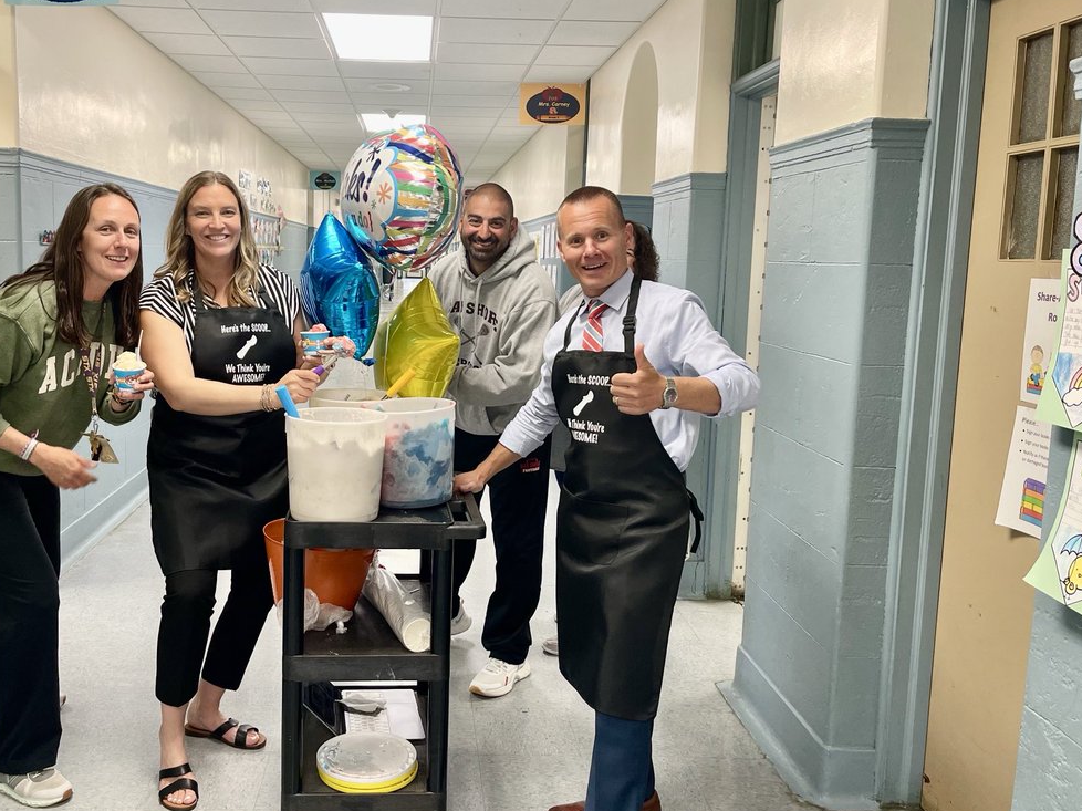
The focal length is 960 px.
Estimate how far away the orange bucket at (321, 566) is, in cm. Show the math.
Opposite edges: (267, 558), (373, 558)
Real size ≈ 25.3 cm
Apparent size = 373 − 267 = 106 px
Distance from the camera = focal length × real size / apparent size = 960 × 25.3 / 106 = 229.1 cm
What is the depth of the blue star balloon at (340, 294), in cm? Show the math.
Opposite edges: (328, 212), (360, 358)
Real size ≈ 38.2 cm
Apparent size = √((360 − 328)² + (358 − 212)²) = 149 px
Distance from the camera = focal length × real size / apparent size = 960 × 38.2 / 149 = 246.1 cm
